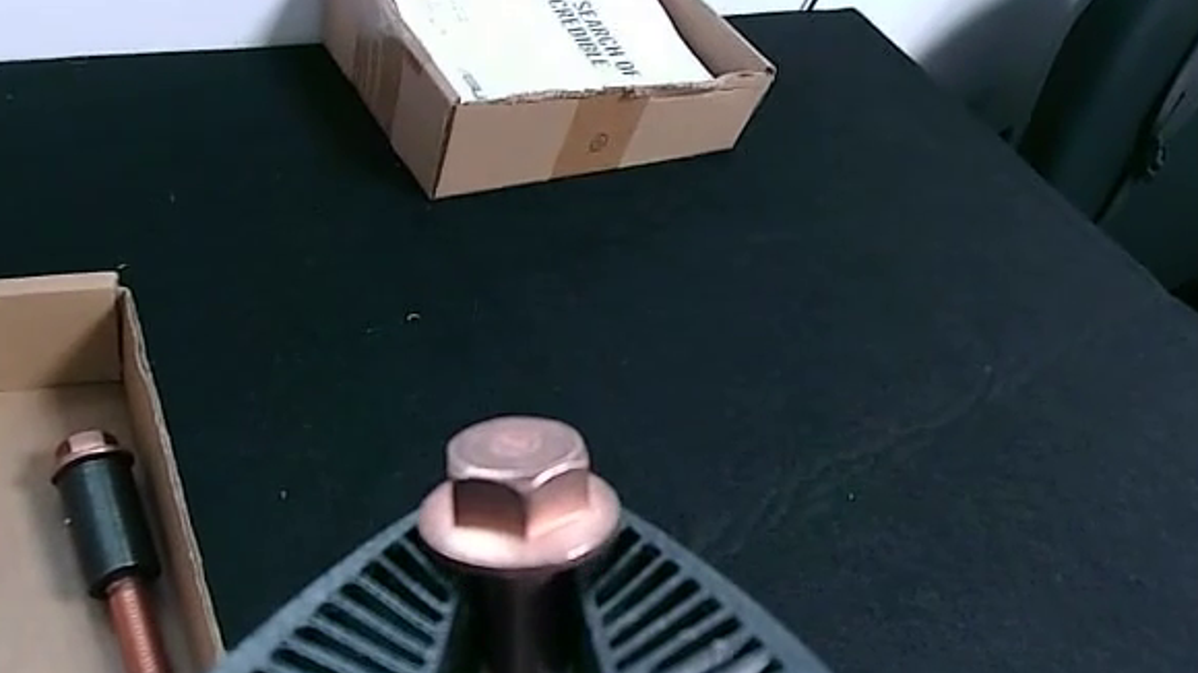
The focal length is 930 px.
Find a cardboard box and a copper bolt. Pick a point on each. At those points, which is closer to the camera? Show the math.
Cardboard box: at (461, 147), depth ≈ 39.0 cm
Copper bolt: at (521, 508), depth ≈ 10.0 cm
Compare the depths: 10.0 < 39.0
Closer to the camera: copper bolt
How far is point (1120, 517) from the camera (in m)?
0.41
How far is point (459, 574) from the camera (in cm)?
10.5
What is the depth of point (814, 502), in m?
0.36
